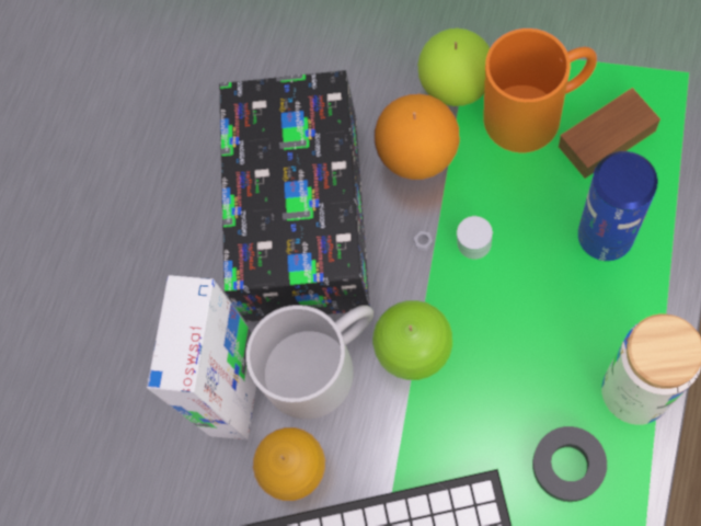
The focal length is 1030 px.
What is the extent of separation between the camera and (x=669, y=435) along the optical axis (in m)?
0.90

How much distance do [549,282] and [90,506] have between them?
466 millimetres

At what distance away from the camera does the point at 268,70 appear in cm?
106.7

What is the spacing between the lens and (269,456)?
0.88m

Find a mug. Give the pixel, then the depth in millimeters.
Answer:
(305, 358), 956 millimeters

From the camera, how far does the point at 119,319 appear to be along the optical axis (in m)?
0.99

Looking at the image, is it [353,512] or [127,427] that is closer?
[353,512]

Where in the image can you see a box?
(203, 358)

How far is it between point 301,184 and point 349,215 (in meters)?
0.05

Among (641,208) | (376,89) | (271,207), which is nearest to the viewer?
(641,208)

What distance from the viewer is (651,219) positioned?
96.9 cm

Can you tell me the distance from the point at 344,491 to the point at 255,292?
0.19 metres

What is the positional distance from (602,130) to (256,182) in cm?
33.3

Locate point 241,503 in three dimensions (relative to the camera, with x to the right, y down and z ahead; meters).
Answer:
(-0.097, 0.214, 0.922)

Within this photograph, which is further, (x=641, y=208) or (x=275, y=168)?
(x=275, y=168)

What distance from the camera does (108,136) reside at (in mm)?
1061

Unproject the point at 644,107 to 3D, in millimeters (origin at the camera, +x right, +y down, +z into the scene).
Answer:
(282, -149, 980)

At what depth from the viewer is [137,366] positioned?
3.198 feet

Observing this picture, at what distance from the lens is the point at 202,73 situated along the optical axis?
1074mm
